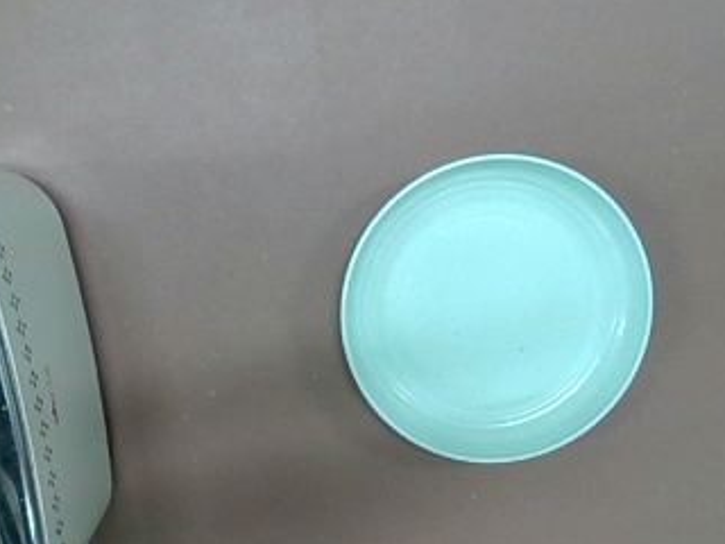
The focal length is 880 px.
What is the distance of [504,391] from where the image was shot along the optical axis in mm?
593

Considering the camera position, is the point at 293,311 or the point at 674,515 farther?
the point at 674,515

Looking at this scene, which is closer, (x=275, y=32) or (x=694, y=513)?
(x=275, y=32)

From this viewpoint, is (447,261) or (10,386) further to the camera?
(447,261)

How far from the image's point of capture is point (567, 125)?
1.909 ft

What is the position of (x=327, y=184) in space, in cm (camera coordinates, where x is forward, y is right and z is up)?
(57.2, -2.4, 5.6)

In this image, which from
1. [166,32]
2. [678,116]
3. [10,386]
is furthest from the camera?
[678,116]

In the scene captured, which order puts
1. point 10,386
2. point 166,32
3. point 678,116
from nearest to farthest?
1. point 10,386
2. point 166,32
3. point 678,116

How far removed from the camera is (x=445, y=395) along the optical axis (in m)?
0.588

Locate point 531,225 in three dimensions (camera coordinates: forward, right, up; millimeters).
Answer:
(581, 107, 29)

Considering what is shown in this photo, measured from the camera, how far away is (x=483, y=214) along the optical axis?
57.8 cm

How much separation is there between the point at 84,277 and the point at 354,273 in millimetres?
176

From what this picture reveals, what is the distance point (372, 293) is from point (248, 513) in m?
0.174

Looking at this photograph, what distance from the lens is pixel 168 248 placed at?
56.6 cm

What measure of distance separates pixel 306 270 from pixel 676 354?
0.831ft

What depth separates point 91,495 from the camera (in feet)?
1.657

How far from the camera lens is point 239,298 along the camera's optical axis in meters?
0.574

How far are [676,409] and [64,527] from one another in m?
0.406

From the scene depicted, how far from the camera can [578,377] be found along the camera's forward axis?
1.952ft

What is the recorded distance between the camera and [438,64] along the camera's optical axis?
1.869ft

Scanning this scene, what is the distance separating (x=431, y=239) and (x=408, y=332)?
62mm

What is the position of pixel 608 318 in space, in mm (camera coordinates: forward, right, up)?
(588, 159, -31)

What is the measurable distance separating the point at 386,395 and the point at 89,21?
304 millimetres
